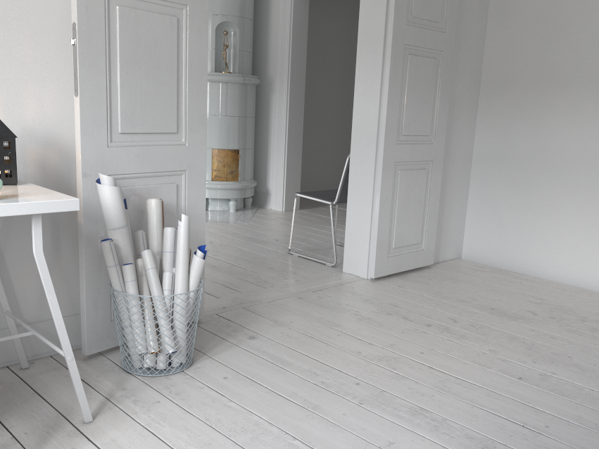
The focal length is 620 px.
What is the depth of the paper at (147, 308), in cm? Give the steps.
Endpoints: (140, 257), (154, 358)
Physical span ≈ 41.4 cm
Apparent span = √((154 - 140)² + (358 - 257)²) = 102 px
Distance from the camera = focal length · physical span / apparent span = 620 · 41.4 / 102 = 251.6 cm
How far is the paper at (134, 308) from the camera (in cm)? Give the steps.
Endpoints: (127, 263), (142, 353)
Physical span ≈ 36.5 cm
Apparent span = √((142 - 127)² + (353 - 263)²) = 91 px
Distance from the camera = focal length · physical span / apparent span = 620 · 36.5 / 91 = 248.7 cm
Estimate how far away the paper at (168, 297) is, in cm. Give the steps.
Endpoints: (171, 271), (164, 369)
Physical span ≈ 40.9 cm
Apparent span = √((171 - 164)² + (369 - 271)²) = 98 px
Distance from the camera = focal length · physical span / apparent span = 620 · 40.9 / 98 = 258.8 cm
